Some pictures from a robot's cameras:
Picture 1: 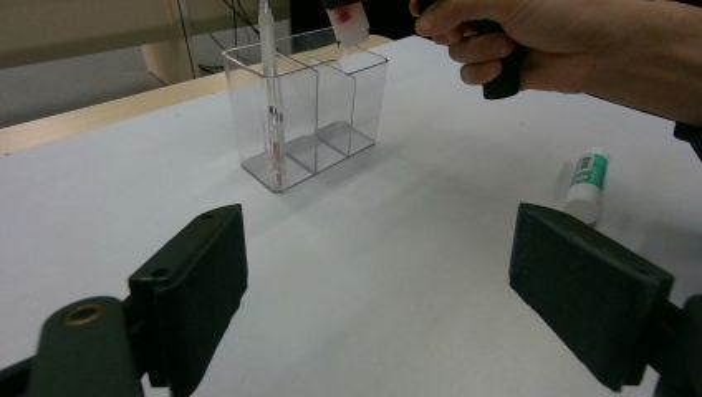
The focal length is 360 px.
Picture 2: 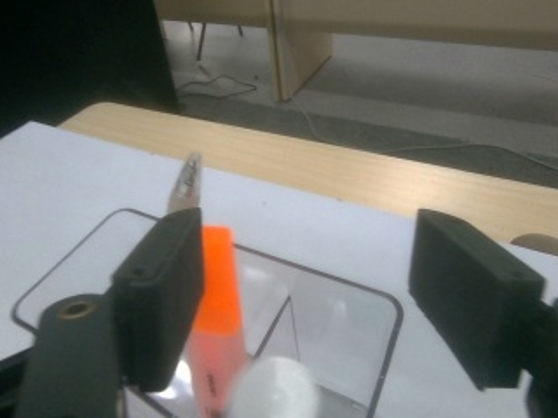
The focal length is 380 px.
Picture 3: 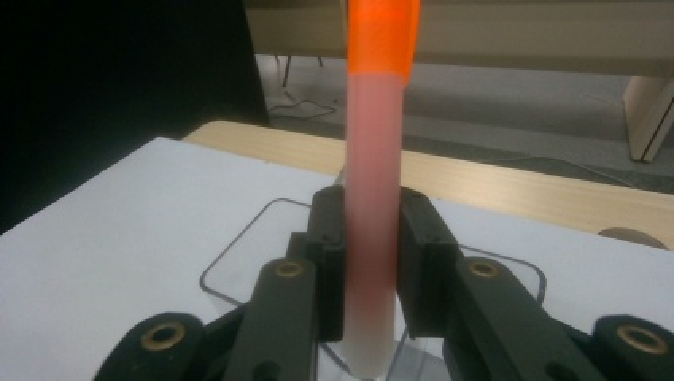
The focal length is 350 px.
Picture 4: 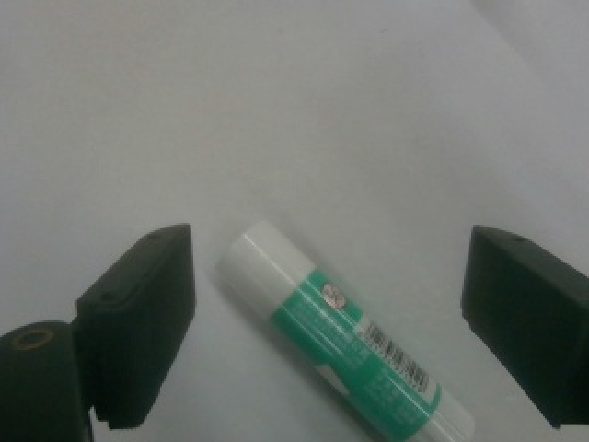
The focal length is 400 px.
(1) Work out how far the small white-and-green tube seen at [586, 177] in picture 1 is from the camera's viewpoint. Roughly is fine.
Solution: About 0.31 meters from the camera.
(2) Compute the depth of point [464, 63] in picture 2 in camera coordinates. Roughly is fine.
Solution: About 1.95 meters from the camera.
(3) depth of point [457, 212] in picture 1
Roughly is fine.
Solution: Point [457, 212] in picture 1 sits about 0.30 meters away.
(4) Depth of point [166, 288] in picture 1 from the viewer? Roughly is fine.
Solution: Around 0.06 meters.
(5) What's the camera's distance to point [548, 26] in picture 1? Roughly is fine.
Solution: 0.21 meters from the camera.
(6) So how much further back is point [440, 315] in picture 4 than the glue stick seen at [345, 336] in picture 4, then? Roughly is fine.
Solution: Around 0.03 meters, I think.
